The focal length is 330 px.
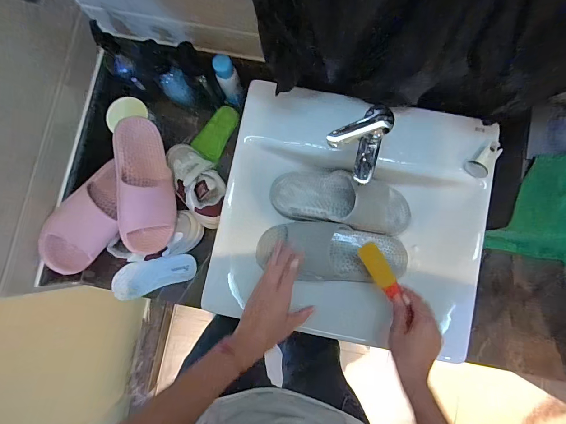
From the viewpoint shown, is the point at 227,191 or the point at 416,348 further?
the point at 227,191

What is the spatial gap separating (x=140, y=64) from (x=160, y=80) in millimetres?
43

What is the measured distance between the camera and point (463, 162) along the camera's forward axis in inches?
21.43

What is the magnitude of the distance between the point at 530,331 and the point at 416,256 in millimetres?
294

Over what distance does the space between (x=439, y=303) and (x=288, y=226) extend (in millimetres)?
297

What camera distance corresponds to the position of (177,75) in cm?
63.3

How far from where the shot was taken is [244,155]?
579 mm

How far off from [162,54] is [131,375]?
41.28 inches

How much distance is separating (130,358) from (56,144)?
0.85 metres

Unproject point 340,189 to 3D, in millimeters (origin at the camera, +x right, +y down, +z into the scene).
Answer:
(105, -42, 588)

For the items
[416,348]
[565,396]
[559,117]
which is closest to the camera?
[416,348]

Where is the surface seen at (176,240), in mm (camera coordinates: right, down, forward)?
(-210, 56, 655)

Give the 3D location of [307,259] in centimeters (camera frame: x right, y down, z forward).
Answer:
(4.4, 8.5, 57.8)

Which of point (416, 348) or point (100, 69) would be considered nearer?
point (416, 348)

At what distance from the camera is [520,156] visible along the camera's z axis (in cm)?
54.6

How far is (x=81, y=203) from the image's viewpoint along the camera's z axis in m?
0.58

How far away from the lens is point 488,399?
1.26 meters

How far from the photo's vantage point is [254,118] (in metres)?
0.57

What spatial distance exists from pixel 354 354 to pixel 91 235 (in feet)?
3.22

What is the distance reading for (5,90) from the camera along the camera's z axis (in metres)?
0.47

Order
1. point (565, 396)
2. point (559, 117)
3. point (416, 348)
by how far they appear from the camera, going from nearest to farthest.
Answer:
1. point (416, 348)
2. point (559, 117)
3. point (565, 396)

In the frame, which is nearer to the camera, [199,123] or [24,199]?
[24,199]

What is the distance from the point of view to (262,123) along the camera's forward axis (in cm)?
57.2
